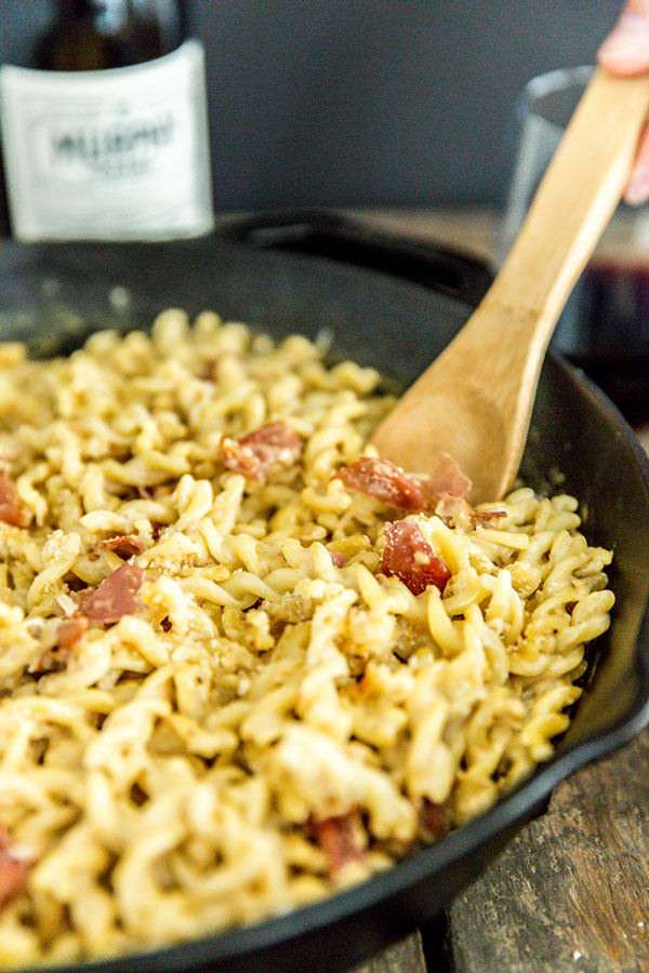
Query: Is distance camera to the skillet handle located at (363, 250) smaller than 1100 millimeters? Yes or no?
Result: yes
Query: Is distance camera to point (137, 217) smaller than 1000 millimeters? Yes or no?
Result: yes
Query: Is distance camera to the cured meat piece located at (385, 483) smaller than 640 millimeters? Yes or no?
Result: yes
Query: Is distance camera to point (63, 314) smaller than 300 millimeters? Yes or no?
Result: no
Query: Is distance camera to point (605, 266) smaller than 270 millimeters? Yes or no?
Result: no
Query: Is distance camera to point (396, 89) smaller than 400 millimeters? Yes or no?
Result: no
